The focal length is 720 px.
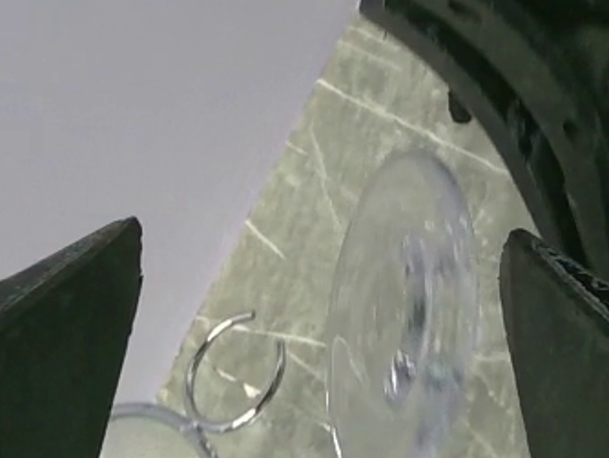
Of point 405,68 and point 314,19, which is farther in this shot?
point 314,19

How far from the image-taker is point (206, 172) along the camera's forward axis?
609 mm

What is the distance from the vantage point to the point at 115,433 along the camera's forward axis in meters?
0.613

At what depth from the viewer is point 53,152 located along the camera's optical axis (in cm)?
51.2

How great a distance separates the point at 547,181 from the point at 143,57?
0.442m

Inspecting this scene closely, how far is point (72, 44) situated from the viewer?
1.654 feet

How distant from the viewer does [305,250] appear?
58.7 centimetres

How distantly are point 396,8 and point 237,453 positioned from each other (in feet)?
1.469

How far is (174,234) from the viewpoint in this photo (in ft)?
1.966

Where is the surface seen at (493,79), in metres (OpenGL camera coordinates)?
(0.042, 0.034, -0.156)

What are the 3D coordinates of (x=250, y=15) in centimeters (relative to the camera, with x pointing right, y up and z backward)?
(-4.6, 18.5, -60.7)

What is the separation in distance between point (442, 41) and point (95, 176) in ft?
1.405

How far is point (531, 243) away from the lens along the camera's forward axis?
0.131m

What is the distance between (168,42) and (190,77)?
0.112 ft

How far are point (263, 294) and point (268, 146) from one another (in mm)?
140

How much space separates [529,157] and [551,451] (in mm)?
71

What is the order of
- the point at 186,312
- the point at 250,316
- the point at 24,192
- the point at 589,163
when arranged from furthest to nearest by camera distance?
the point at 186,312
the point at 250,316
the point at 24,192
the point at 589,163

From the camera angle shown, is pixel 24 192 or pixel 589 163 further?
pixel 24 192

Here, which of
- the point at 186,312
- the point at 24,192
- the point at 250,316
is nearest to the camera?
the point at 24,192

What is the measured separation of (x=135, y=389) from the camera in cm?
60.3

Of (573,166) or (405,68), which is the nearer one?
(573,166)

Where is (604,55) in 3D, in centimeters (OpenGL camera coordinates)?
(5.6, 3.2, -12.8)

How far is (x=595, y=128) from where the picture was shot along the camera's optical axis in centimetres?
13.2
